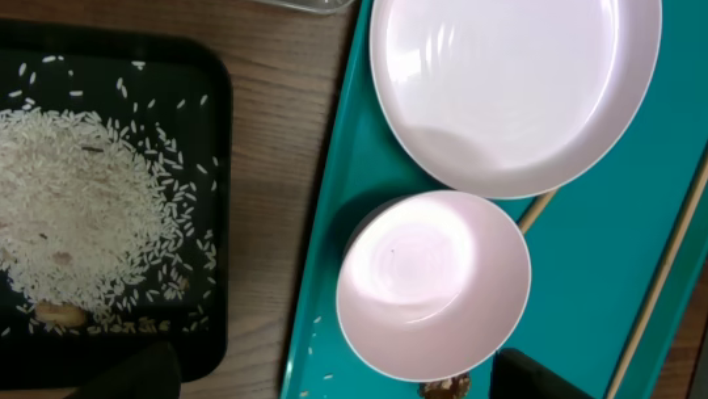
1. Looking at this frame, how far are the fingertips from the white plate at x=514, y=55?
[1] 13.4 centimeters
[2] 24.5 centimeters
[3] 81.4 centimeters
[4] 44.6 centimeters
2
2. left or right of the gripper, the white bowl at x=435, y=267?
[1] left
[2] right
2
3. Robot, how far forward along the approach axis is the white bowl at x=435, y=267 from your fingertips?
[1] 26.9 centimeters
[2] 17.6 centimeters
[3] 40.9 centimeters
2
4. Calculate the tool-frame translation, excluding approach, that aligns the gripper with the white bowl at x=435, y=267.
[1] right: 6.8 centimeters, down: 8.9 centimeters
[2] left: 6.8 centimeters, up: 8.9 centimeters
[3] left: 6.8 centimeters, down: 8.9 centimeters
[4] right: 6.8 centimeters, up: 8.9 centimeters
1
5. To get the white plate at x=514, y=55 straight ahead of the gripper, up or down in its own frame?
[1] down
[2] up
2
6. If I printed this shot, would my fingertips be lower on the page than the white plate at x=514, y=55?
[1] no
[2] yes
2
